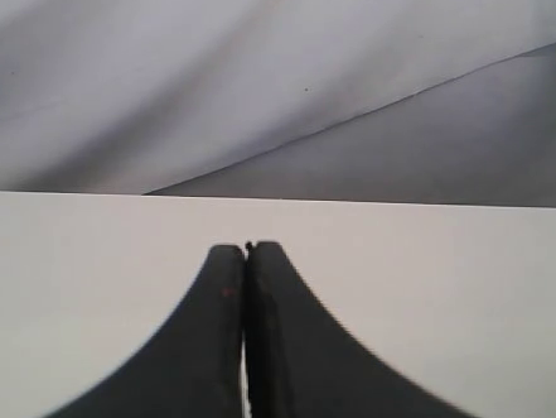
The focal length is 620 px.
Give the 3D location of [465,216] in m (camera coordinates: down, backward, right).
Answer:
(0.007, -0.723, 0.211)

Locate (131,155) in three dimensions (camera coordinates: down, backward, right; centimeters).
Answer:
(-7.9, -92.0, -22.0)

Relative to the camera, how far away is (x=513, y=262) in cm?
63.2

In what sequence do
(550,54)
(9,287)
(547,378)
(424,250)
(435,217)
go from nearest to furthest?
(547,378) < (9,287) < (424,250) < (435,217) < (550,54)

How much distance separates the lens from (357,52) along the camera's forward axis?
902 millimetres

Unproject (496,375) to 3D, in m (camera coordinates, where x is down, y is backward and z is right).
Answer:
(0.118, -0.477, 0.156)

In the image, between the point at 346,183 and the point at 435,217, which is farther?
the point at 346,183

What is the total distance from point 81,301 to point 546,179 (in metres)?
0.830

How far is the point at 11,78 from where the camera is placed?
0.825m

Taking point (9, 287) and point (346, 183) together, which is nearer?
point (9, 287)

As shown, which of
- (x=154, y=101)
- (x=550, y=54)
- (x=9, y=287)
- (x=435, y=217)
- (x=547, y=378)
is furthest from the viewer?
(x=550, y=54)

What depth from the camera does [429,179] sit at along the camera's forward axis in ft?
3.420

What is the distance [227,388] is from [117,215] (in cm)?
60.8

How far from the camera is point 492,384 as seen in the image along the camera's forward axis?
18.41 inches

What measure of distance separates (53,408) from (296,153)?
2.071 feet

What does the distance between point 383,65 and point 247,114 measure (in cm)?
21.5

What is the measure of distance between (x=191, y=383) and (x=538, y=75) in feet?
3.301

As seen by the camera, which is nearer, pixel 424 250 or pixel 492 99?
pixel 424 250

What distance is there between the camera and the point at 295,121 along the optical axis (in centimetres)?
94.2

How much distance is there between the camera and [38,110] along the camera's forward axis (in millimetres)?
854

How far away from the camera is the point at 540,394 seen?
46.2 centimetres

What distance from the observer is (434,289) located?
57.5cm

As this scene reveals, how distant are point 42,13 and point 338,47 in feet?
1.360
